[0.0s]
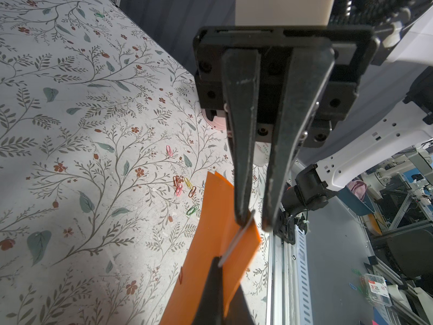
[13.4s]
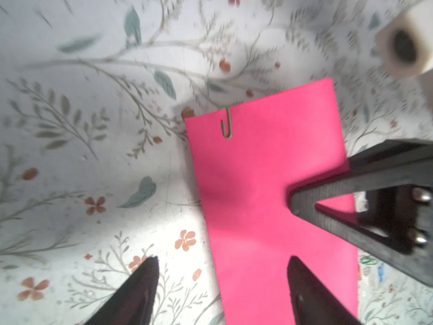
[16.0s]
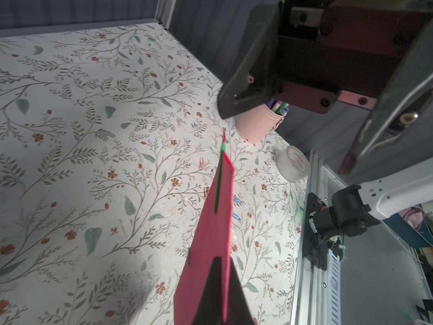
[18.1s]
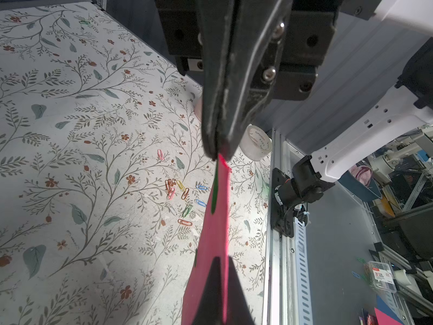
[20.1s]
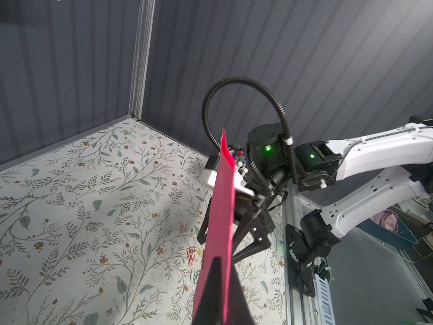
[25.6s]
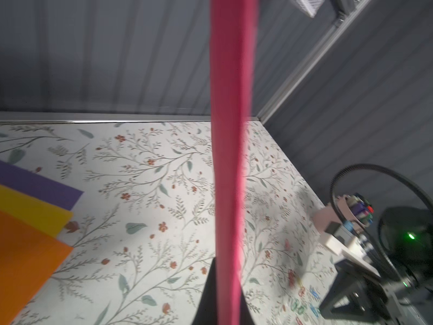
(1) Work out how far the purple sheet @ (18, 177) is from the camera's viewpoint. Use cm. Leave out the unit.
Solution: 25.8
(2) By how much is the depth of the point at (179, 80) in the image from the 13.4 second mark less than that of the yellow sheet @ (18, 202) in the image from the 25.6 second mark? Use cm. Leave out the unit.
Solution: 9.9
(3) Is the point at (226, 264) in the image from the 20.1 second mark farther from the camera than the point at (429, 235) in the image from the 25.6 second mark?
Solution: no
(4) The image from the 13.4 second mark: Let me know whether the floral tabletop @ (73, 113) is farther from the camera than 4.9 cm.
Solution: yes
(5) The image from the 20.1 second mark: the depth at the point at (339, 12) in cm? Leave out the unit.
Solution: 50.3
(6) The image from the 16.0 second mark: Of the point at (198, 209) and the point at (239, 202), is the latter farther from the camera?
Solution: yes
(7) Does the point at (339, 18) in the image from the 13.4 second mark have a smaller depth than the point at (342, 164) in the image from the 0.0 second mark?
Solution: yes
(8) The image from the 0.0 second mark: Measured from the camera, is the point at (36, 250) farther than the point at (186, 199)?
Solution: no
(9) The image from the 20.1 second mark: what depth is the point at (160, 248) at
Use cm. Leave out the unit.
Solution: 41.7
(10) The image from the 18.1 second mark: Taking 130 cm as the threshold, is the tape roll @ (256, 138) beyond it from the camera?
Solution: no
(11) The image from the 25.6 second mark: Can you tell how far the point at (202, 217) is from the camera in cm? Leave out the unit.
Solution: 37.7
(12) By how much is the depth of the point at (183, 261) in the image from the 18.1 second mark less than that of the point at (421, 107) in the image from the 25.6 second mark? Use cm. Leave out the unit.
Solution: 22.1
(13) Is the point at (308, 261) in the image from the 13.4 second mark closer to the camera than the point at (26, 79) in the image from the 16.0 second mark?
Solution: yes
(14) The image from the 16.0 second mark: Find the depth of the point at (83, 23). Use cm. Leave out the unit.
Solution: 47.8
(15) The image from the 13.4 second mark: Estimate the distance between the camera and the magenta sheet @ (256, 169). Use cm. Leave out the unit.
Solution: 11.9
